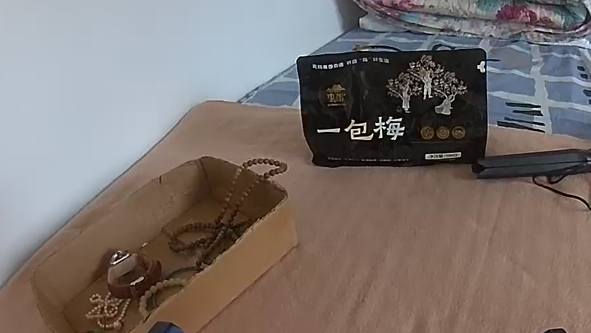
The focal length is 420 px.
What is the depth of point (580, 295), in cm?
34.0
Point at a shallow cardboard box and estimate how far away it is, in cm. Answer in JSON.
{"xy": [191, 193], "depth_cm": 49.1}
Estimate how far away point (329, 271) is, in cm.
40.1
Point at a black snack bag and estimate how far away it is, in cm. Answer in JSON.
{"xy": [372, 107], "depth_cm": 51.2}
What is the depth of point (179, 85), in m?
0.69
